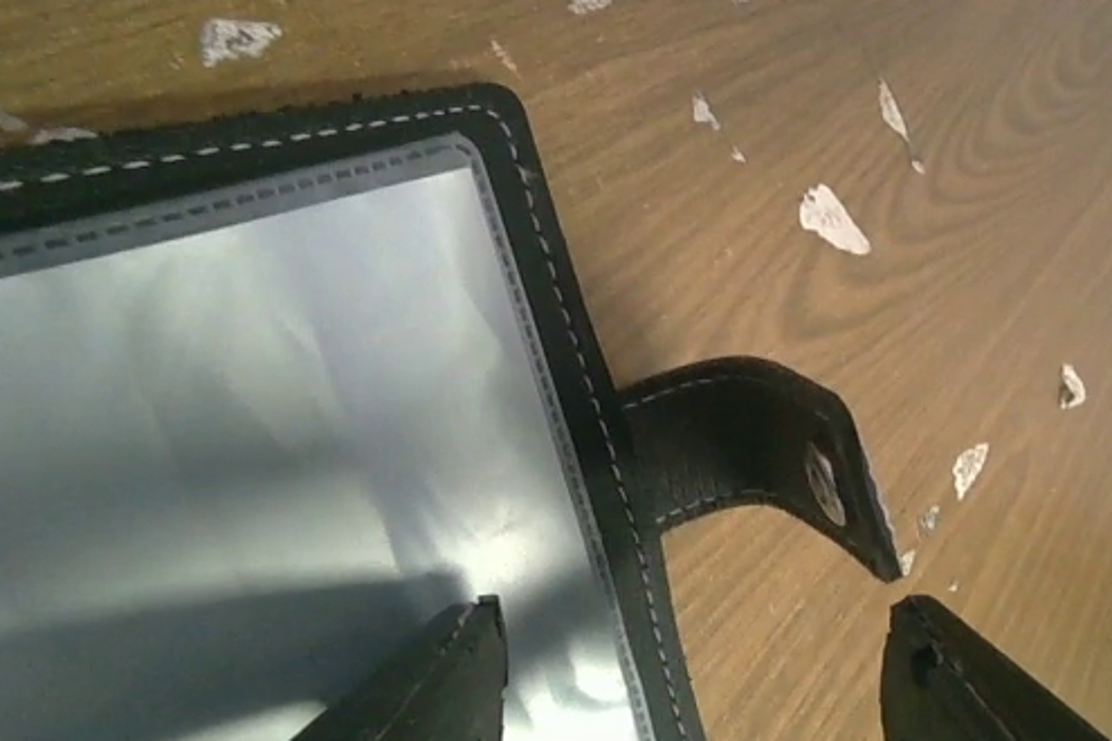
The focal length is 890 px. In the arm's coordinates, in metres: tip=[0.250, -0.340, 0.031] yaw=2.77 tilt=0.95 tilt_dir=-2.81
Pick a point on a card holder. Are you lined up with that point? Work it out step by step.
Card holder: pixel (306, 409)
Going straight down, the gripper lands at: (589, 633)
Error right in the picture ~ -0.036 m
Error up in the picture ~ 0.027 m
Picture right, in the arm's axes = (cos(yaw), sin(yaw)) = (cos(2.77), sin(2.77)) = (-0.932, 0.363)
Picture up, in the arm's axes = (-sin(yaw), cos(yaw)) = (-0.363, -0.932)
Move = error right * picture right + error up * picture up = -0.036 * (-0.932, 0.363) + 0.027 * (-0.363, -0.932) = (0.024, -0.038) m
New position = tip + move = (0.250, -0.340) + (0.024, -0.038) = (0.274, -0.378) m
Distance to move = sqrt(0.024**2 + (-0.038)**2) = 0.045 m
Lined up (within 0.02 m)? 0.045 >= 0.02, so no
